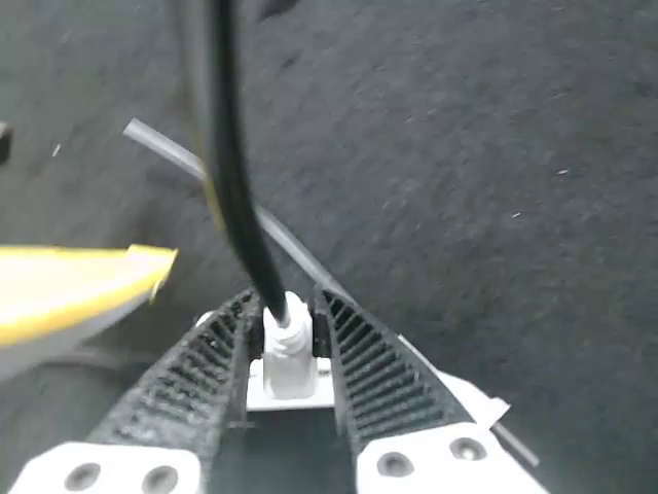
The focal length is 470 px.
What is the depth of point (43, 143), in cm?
22.5
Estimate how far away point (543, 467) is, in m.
0.140
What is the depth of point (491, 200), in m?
0.173
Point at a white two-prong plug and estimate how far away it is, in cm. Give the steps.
Location: (286, 360)
Edges: (264, 346), (311, 345)
Apparent size = √((311 - 264)² + (346 - 345)²) = 47 px
Physical size ≈ 1.3 cm
Depth = focal length × physical size / apparent size = 470 × 1.3 / 47 = 13.0 cm
